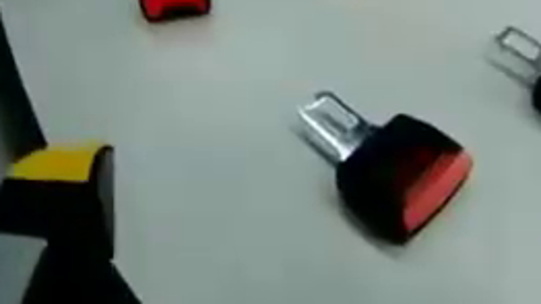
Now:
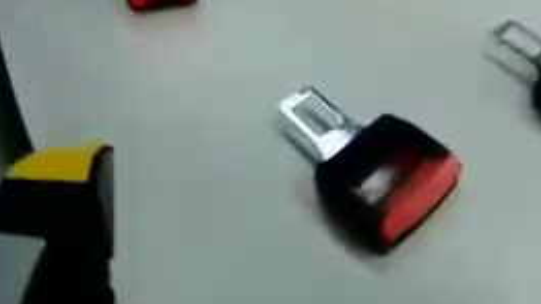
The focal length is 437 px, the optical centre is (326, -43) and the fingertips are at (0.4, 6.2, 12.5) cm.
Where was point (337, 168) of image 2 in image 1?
[355, 167]
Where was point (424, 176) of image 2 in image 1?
[438, 171]
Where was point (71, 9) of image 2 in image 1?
[86, 21]
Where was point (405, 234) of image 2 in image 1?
[421, 227]
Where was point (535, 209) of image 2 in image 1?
[538, 203]
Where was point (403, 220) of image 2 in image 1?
[420, 212]
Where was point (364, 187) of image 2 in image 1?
[382, 182]
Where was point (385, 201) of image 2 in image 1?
[403, 194]
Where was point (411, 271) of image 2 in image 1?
[423, 266]
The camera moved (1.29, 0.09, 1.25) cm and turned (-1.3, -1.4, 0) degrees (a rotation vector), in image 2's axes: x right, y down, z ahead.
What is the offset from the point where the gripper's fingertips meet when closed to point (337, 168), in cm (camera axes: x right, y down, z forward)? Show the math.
Same point in image 1: (355, 167)
Lens distortion: too large to triangulate
Estimated depth ≈ 16.3 cm
Right of the camera ≈ 0.5 cm
Down from the camera ≈ 8.6 cm
Offset = (right, down, depth) - fingertips = (0.5, 8.6, 16.3) - (0.4, 6.2, 12.5) = (0.1, 2.4, 3.8) cm
Between the fingers? no
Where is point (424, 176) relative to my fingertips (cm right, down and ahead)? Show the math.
Same point in image 1: (438, 171)
Lens distortion: too large to triangulate
Estimated depth ≈ 15.3 cm
Right of the camera ≈ 3.8 cm
Down from the camera ≈ 8.6 cm
Offset = (right, down, depth) - fingertips = (3.8, 8.6, 15.3) - (0.4, 6.2, 12.5) = (3.4, 2.4, 2.8) cm
Between the fingers? no
